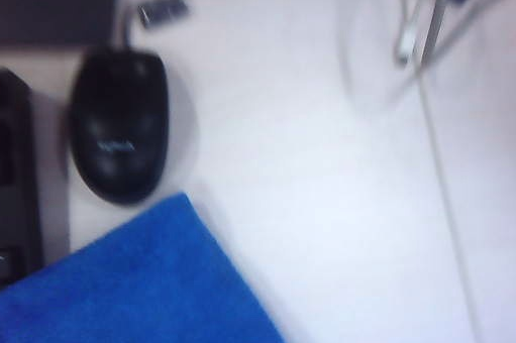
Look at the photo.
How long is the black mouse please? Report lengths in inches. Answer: From one end to the other, the black mouse is roughly 4.2 inches.
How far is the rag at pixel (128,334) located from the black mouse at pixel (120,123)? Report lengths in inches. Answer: Taking depth into account, the rag and the black mouse are 5.1 inches apart.
